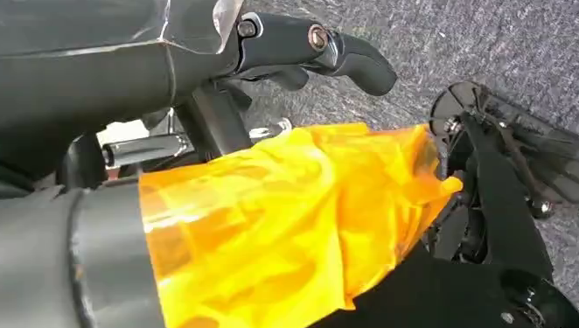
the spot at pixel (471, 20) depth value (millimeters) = 569
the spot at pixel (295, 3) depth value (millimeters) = 780
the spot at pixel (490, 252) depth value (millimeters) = 242
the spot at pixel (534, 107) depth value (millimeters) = 531
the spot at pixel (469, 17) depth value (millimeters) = 571
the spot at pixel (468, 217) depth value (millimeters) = 284
